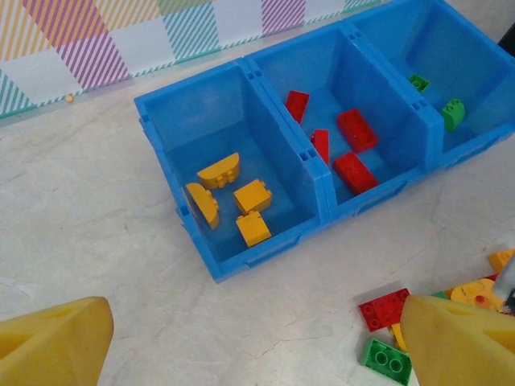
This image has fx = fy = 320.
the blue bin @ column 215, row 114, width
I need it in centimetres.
Just about 14.9 centimetres.
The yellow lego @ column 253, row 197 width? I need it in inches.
About 1.8 inches across.
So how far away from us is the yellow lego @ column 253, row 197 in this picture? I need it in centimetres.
Maybe 41.5 centimetres.
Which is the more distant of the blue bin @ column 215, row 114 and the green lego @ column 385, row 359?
It would be the blue bin.
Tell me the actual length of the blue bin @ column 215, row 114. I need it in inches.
Best guess, 9.7 inches.
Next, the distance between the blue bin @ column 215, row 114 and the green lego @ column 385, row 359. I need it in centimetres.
About 38.1 centimetres.
